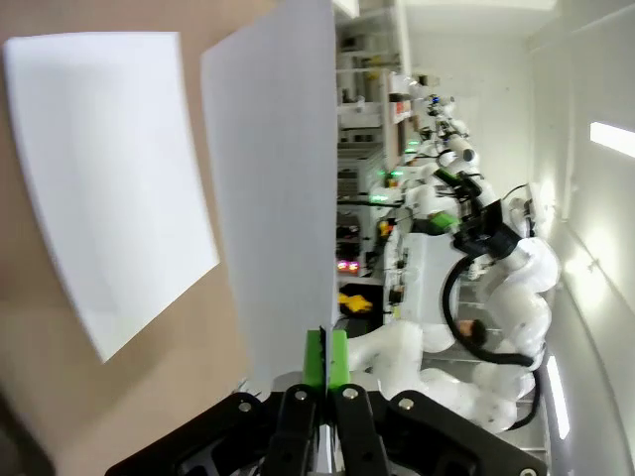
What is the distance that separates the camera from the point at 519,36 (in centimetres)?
363.9

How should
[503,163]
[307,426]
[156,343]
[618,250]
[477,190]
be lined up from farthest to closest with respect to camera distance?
[503,163] → [618,250] → [477,190] → [156,343] → [307,426]

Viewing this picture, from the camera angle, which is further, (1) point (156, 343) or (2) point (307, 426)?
(1) point (156, 343)

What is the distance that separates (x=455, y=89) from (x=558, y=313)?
309.9 centimetres

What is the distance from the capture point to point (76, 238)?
25.7 centimetres

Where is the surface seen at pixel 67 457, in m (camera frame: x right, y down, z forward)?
(-0.228, 0.200, 0.227)

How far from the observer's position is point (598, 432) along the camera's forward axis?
1.914 m

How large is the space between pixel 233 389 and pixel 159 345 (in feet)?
0.634

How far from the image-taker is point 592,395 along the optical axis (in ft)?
7.149

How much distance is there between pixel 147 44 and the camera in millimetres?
303

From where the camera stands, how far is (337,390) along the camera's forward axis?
10.3cm

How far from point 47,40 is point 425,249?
8.065 feet

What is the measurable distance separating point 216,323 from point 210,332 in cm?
1.6

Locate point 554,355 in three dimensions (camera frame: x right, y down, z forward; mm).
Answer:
(2632, 1273, 3208)

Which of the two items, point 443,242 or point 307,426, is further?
point 443,242

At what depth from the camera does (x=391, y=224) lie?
2523 millimetres

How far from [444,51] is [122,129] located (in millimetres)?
4868

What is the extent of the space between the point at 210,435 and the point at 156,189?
1.045ft

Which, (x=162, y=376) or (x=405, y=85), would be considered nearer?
(x=162, y=376)

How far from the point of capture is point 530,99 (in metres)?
3.946

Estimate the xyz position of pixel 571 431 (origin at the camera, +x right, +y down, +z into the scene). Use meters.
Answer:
(2.393, 1.791, 2.382)

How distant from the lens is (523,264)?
570 millimetres

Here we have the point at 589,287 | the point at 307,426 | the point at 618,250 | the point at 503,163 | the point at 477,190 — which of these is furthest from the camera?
the point at 503,163
